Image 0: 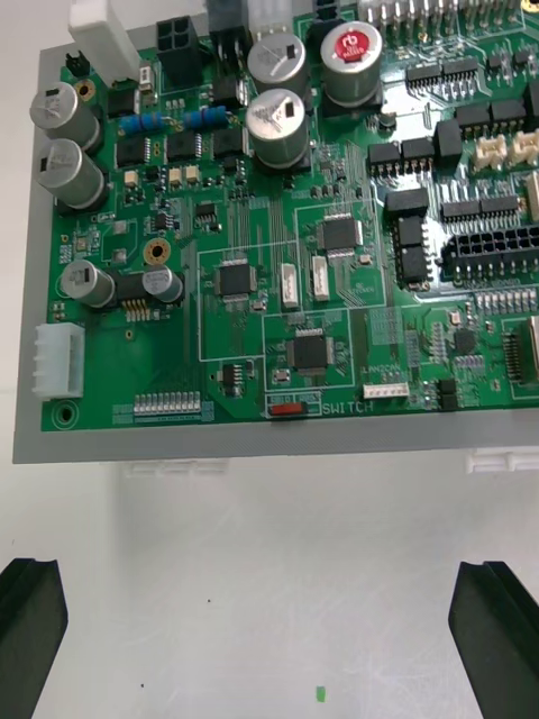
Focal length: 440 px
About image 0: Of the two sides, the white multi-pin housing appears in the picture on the left.
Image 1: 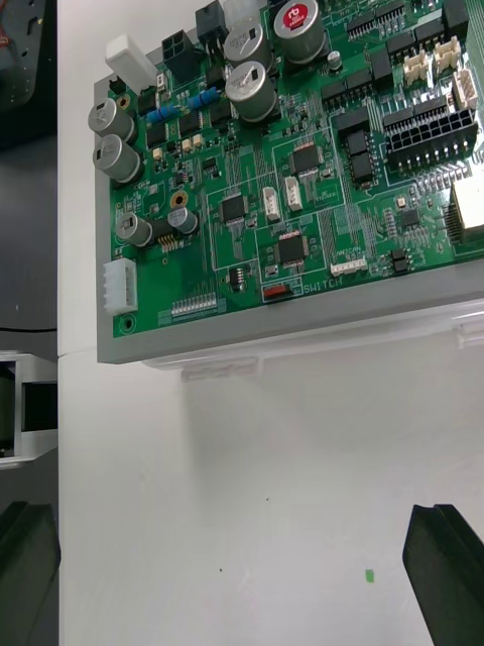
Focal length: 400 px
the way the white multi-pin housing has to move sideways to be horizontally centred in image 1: right.
